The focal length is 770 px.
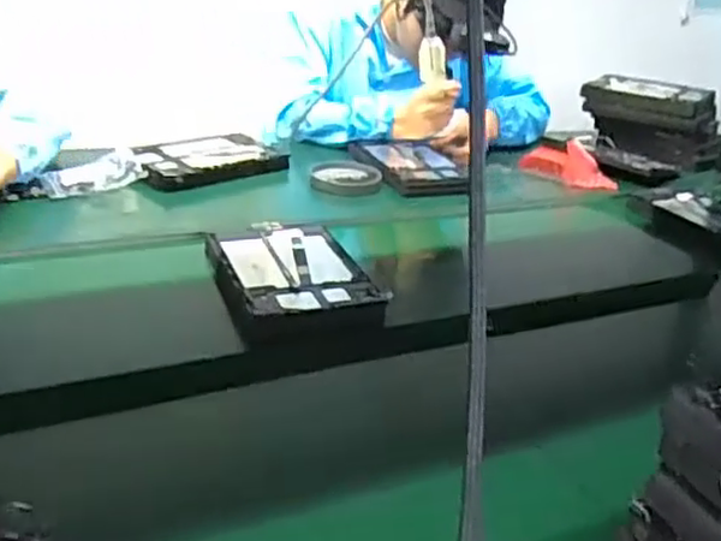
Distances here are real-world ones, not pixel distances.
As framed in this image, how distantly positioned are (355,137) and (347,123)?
0.029 metres

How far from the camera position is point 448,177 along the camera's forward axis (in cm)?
122.9

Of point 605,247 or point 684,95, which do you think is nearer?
point 605,247

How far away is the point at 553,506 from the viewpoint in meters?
0.682

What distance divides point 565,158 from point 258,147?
53.4 cm

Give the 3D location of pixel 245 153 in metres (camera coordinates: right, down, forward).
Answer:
(-0.186, -0.191, 1.252)

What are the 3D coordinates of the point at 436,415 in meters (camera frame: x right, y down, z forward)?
(0.072, 0.135, 0.717)

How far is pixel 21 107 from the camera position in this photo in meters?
1.228

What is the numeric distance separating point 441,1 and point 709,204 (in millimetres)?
573

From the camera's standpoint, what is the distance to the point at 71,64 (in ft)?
4.194

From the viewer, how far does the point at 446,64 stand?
127.1 centimetres

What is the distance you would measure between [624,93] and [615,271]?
51.2 cm

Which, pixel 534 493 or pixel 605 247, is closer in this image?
pixel 534 493

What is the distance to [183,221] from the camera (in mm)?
1153

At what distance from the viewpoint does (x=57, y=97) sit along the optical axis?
1272mm

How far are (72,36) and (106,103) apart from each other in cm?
11.8

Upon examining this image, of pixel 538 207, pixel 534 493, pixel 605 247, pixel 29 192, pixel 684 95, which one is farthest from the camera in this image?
pixel 684 95

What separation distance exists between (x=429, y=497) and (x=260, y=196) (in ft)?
2.139

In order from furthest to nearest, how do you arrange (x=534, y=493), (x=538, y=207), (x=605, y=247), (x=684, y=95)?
(x=684, y=95)
(x=538, y=207)
(x=605, y=247)
(x=534, y=493)

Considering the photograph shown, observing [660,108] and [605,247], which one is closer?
[605,247]

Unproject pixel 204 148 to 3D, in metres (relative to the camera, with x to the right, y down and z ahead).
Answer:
(-0.253, -0.199, 1.259)

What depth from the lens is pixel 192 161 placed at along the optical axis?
1195 mm

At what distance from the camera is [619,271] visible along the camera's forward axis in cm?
117.3
